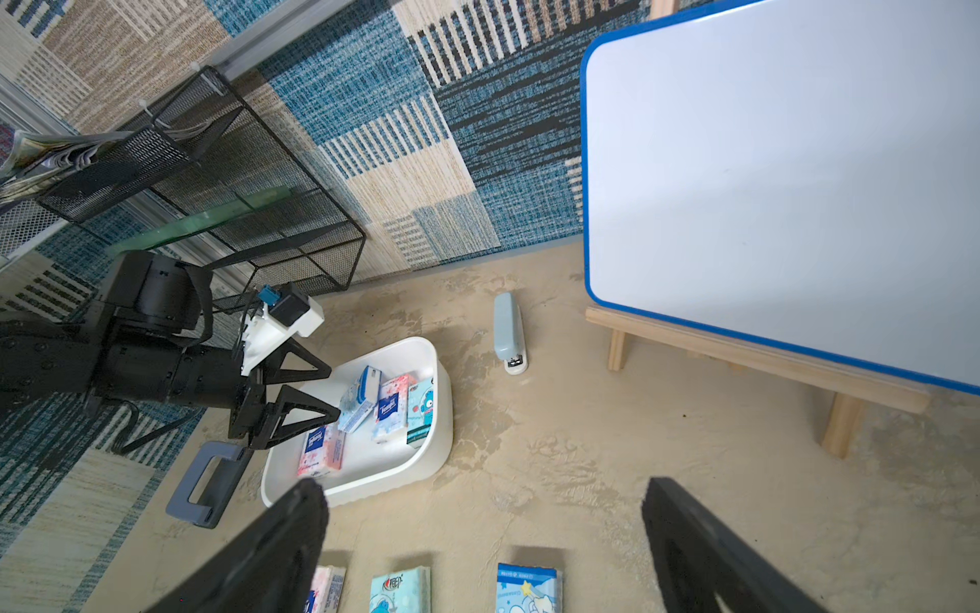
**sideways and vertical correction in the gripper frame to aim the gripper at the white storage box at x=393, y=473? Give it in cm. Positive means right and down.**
-9.7, 22.2

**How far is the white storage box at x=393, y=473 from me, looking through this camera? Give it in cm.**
36.0

